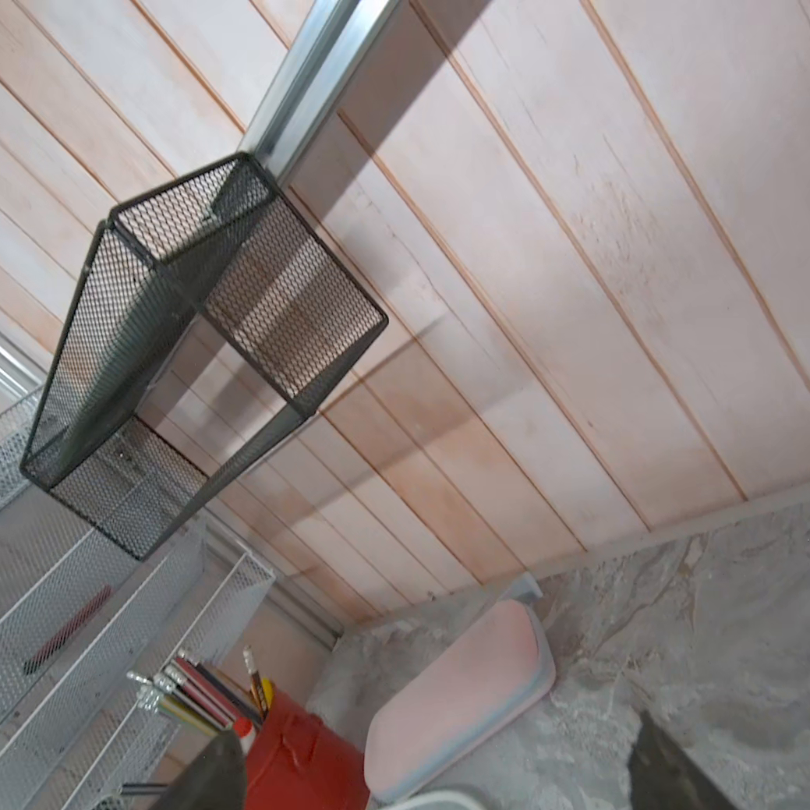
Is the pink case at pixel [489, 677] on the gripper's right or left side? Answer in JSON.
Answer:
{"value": "right"}
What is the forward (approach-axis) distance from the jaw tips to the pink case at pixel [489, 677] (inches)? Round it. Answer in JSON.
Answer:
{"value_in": 8}
